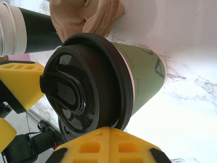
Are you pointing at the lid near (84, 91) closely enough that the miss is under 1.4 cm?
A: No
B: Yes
A
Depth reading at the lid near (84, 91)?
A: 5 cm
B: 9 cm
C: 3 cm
B
